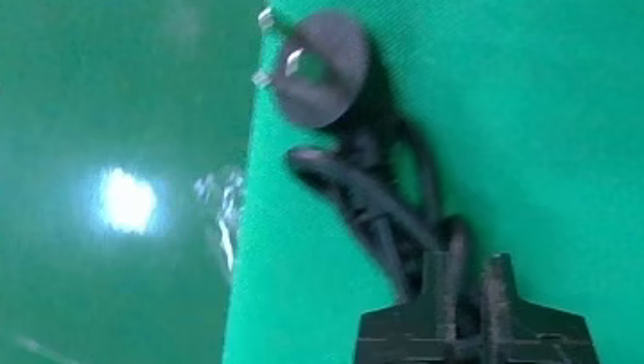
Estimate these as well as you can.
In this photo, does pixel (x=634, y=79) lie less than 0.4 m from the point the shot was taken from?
Yes.
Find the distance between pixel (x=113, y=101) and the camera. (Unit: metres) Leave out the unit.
0.348
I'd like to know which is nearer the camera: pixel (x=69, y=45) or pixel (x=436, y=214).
pixel (x=436, y=214)
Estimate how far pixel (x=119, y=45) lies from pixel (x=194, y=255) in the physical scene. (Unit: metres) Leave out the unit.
0.094
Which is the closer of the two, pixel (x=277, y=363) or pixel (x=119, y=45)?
pixel (x=277, y=363)
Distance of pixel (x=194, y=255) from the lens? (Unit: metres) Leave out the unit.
0.323
